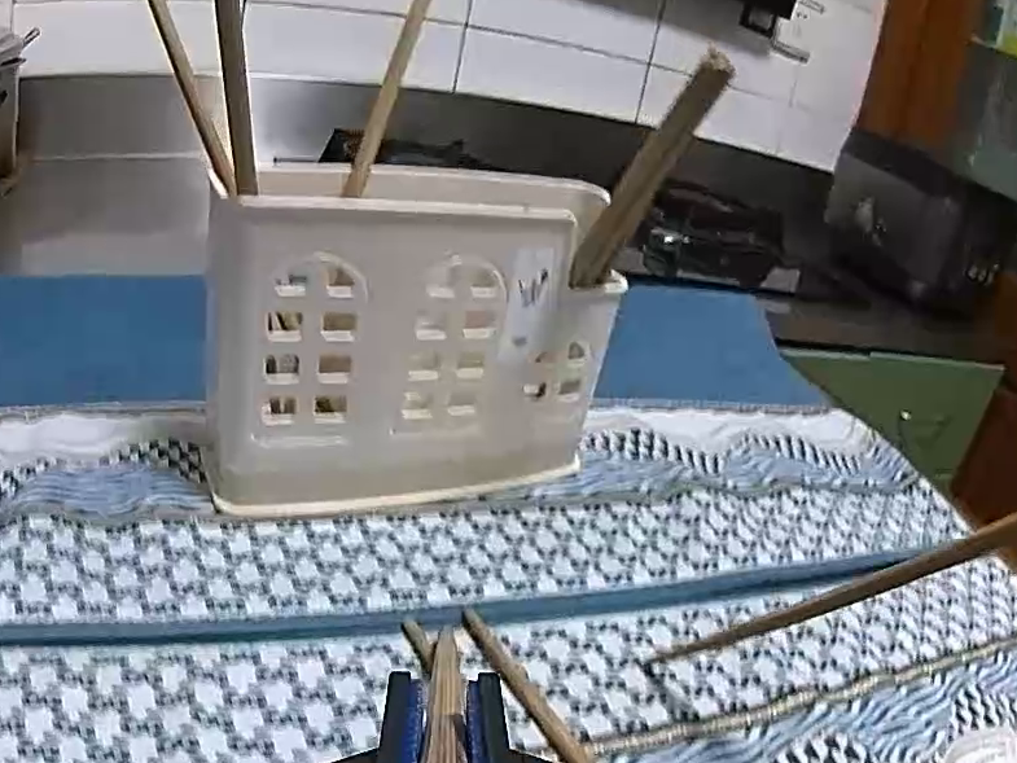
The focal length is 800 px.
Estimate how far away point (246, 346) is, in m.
0.307
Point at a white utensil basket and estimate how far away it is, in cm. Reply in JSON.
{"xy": [406, 345], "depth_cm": 33.0}
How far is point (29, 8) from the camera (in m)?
0.822
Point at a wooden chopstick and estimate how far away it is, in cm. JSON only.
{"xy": [226, 169], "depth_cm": 28.5}
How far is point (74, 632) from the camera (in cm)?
27.4
